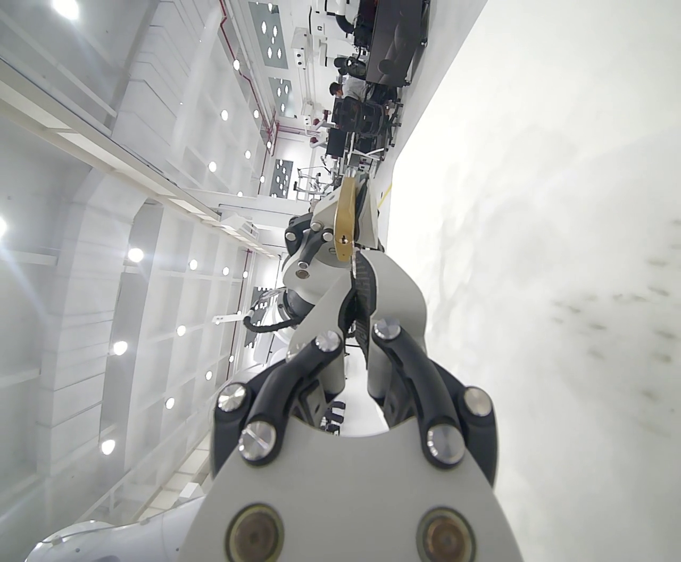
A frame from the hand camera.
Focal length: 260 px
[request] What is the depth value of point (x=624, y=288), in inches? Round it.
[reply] 4 in or so.
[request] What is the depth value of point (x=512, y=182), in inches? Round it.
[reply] 8 in or so.
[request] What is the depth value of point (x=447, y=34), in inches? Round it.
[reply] 93 in or so.
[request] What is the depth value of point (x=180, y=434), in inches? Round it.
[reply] 190 in or so.
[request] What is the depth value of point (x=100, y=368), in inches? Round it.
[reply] 125 in or so.
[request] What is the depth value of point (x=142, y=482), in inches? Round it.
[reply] 148 in or so.
